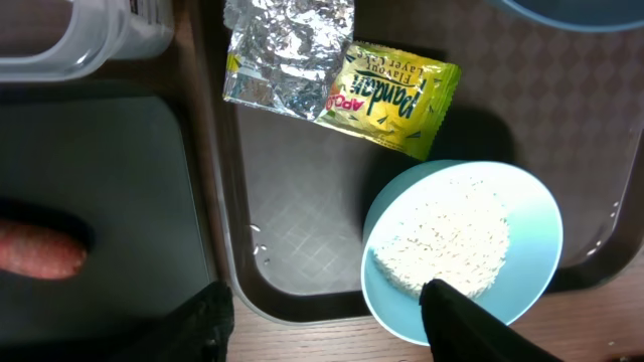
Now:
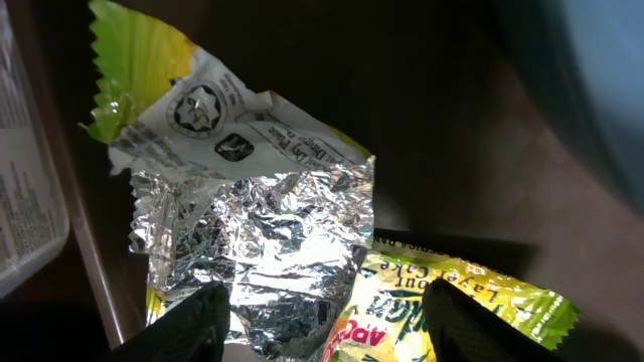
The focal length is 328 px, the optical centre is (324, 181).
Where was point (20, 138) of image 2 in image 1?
out of view
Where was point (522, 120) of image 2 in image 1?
out of view
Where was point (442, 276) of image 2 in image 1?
[392, 64]
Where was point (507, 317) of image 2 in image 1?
[429, 87]
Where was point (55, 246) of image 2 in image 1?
[168, 35]
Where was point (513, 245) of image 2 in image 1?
[432, 50]
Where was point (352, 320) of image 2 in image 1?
[341, 95]
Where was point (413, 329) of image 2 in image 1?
[377, 100]
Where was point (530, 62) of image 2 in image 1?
out of view
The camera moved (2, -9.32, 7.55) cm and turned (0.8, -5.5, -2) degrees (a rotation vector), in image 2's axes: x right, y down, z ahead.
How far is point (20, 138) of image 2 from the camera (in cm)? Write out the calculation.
Match in image 1: out of view, so can't triangulate
Depth ≈ 8.2 cm
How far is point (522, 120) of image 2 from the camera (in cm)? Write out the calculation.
Match in image 1: out of view, so can't triangulate
Depth ≈ 9.6 cm
